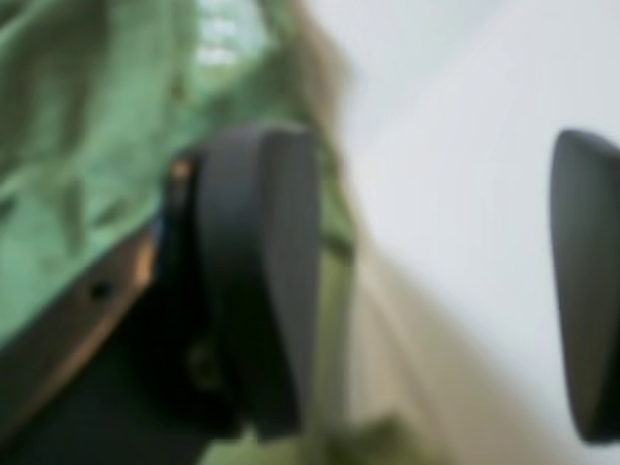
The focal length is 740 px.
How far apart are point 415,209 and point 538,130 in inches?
2.14

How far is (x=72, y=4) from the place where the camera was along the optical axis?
1.005 feet

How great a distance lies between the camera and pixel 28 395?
0.236 feet

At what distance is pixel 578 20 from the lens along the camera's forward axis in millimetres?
278

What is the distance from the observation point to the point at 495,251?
0.249 meters

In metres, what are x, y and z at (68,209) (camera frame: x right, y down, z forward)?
(-0.080, -0.008, 0.269)

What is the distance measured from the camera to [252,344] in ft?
0.305

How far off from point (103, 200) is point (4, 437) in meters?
0.207

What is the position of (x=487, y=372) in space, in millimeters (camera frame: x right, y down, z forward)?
(58, 46, 234)

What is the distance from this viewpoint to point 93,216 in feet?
0.872

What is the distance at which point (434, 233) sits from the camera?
25.9cm

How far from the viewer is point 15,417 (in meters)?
0.070

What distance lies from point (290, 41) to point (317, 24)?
0.025 meters

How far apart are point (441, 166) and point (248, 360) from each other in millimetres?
188

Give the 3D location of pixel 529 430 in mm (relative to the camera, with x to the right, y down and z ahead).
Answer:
(69, 62, 223)

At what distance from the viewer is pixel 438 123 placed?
0.908ft

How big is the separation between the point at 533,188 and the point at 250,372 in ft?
0.606
